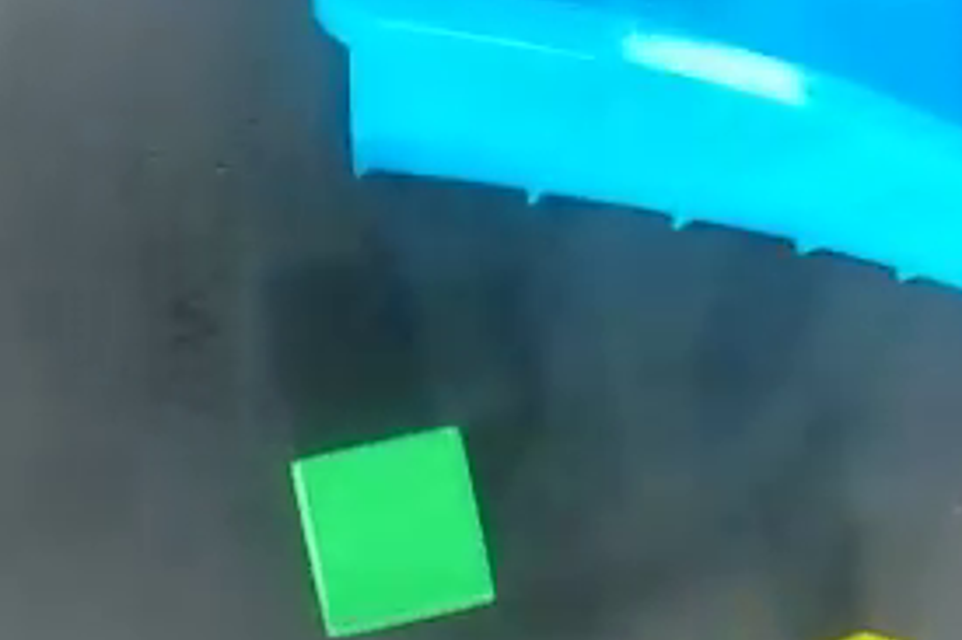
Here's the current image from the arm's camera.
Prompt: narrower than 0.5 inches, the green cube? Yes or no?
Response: no

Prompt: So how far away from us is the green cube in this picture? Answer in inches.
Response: around 4.9 inches

